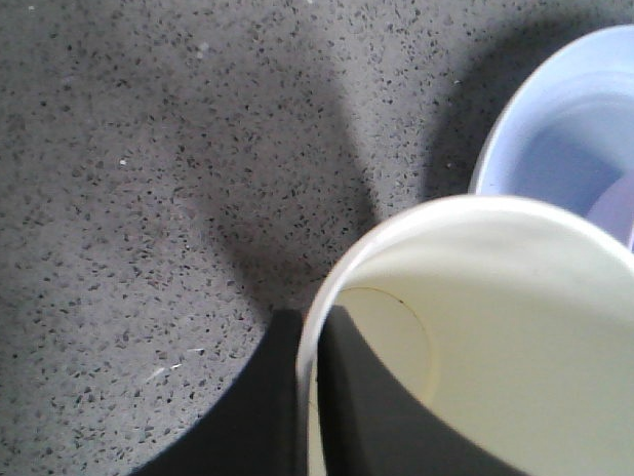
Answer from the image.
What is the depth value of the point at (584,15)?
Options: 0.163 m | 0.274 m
0.274 m

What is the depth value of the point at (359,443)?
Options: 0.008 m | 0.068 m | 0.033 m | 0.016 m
0.068 m

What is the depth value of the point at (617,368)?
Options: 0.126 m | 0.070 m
0.126 m

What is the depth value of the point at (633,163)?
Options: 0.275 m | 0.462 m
0.275 m

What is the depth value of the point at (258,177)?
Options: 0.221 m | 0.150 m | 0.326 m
0.221 m

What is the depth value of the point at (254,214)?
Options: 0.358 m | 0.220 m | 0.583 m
0.220 m

